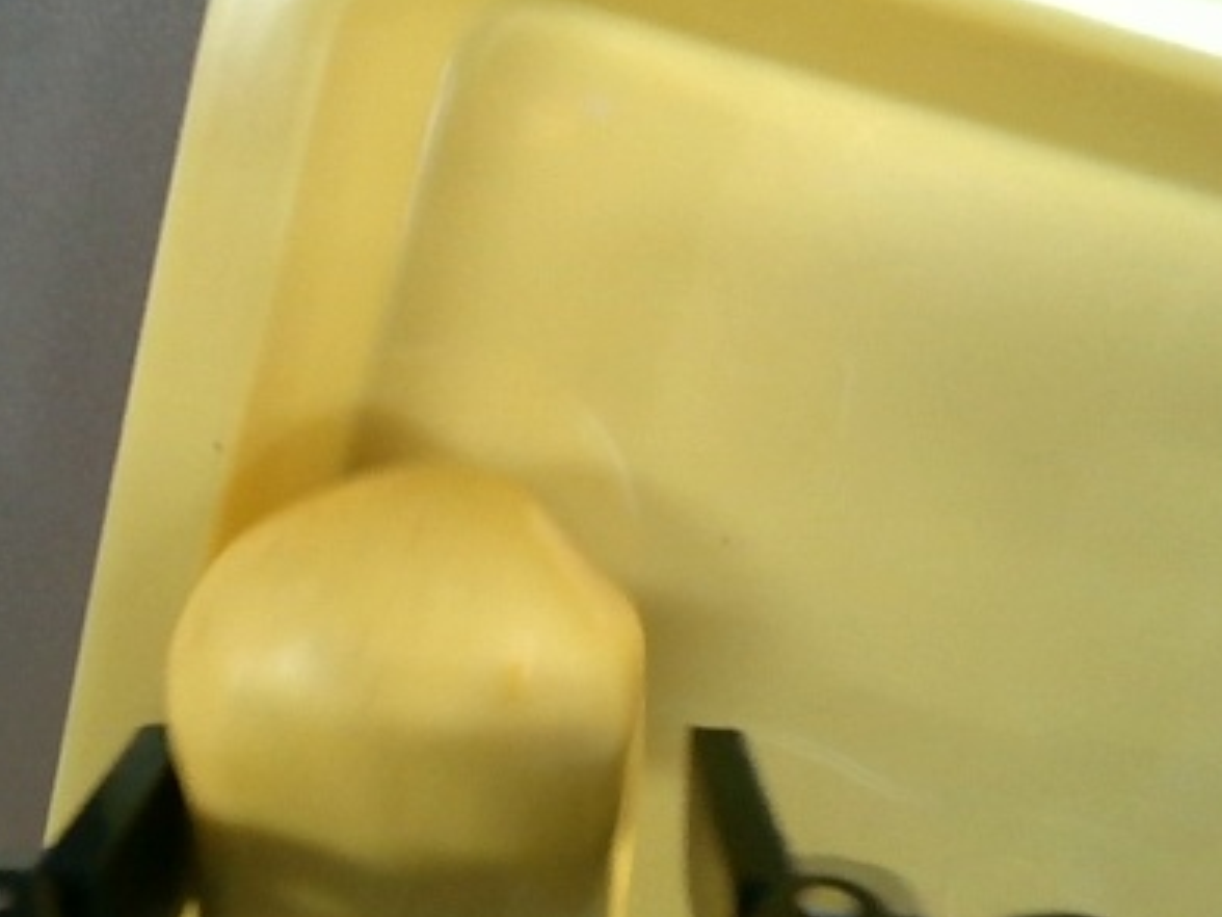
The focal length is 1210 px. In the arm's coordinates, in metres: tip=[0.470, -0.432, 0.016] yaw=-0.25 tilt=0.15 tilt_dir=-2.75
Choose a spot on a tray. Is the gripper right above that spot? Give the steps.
Tray: at (967, 269)
Where the gripper would land: (441, 835)
Offset right in the image ≈ 0.069 m
Offset up in the image ≈ 0.075 m
Image right, in the arm's axes = (cos(yaw), sin(yaw)) = (cos(-0.25), sin(-0.25)) = (0.969, -0.247)
Image up, in the arm's axes = (-sin(yaw), cos(yaw)) = (0.247, 0.969)
Move = offset right × image right + offset up × image up = 0.069 × (0.969, -0.247) + 0.075 × (0.247, 0.969) = (0.085, 0.056) m
Goal = tip + move = (0.470, -0.432) + (0.085, 0.056) = (0.555, -0.376) m
Distance to move = √(0.085² + 0.056²) = 0.102 m
Lined up (within 0.02 m)? 0.102 ≥ 0.02, so no
